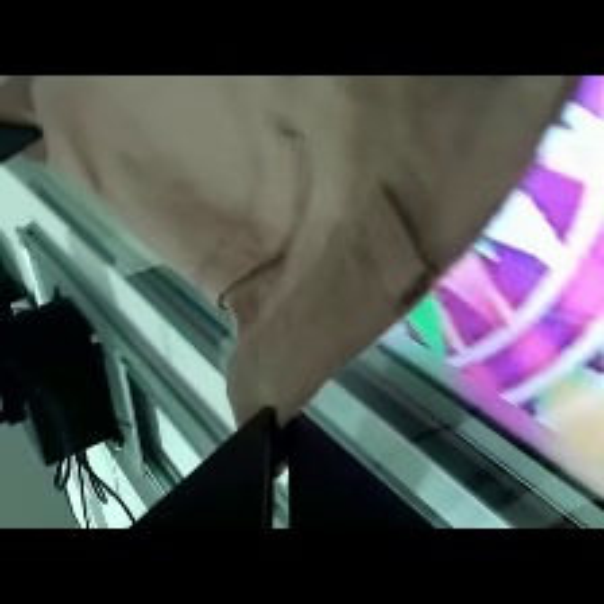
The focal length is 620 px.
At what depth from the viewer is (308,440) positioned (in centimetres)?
13.8

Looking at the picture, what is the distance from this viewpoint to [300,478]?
0.124m

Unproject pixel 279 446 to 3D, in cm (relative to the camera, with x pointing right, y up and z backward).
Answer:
(0.4, -2.7, -15.0)

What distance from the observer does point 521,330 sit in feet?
0.665

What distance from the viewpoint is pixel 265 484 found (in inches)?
5.12

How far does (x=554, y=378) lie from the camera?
200mm

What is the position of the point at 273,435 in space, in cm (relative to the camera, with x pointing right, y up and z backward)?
(0.3, -2.4, -14.7)

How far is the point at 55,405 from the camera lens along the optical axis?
1.906 ft

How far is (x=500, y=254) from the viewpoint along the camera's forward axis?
200 millimetres

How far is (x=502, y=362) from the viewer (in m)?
0.214

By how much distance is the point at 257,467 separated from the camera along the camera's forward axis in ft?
0.413

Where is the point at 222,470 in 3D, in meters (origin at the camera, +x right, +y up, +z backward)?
(-0.008, -0.027, -0.124)

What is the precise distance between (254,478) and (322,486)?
0.048 ft
